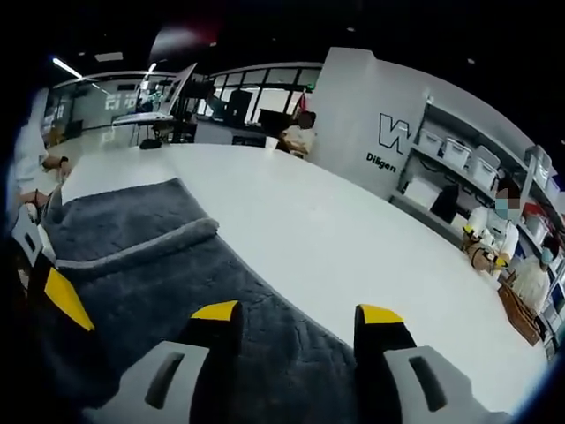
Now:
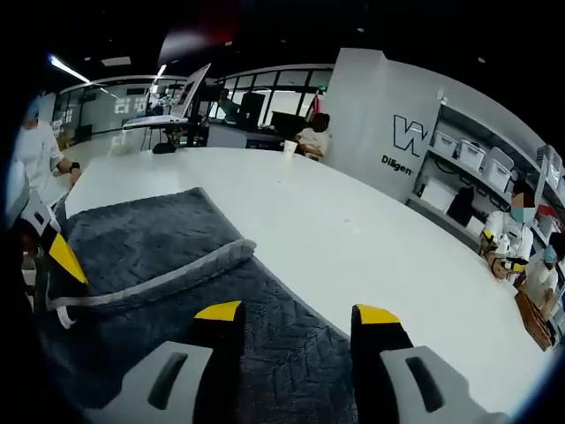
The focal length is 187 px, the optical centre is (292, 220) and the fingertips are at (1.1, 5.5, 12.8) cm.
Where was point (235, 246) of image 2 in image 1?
[200, 223]
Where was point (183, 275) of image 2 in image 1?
[154, 244]
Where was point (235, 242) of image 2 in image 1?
[200, 220]
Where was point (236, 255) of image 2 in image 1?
[200, 231]
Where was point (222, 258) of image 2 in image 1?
[187, 232]
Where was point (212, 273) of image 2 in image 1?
[178, 244]
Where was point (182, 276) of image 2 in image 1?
[153, 245]
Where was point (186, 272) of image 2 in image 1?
[157, 242]
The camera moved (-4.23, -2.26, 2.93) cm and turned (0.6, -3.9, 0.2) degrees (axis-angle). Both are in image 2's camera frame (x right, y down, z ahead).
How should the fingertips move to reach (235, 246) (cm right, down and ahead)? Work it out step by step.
Same point in image 1: (200, 223)
Lens distortion: small
Without the rotation = (200, 223) rotated by (-0.6, 3.9, -0.2) degrees = (215, 225)
Shift in y = 225 − 246 = -21 px
Pixels from centre = 225 − 220 = 5 px
Depth = (focal length × move down − pixels from centre × move ahead) ÷ shift = (187 × (-2.26) − 5 × 2.93) ÷ (-21) = (-422.62 − 14.65) ÷ (-21) = -437.27 ÷ (-21) = 20.8 cm
Right of the camera ≈ -6.6 cm
Down from the camera ≈ 3.0 cm
Offset = (right, down, depth) − fingertips = (-6.6, 3.0, 20.8) − (1.1, 5.5, 12.8) = (-7.7, -2.5, 8.0) cm
Between the fingers? no
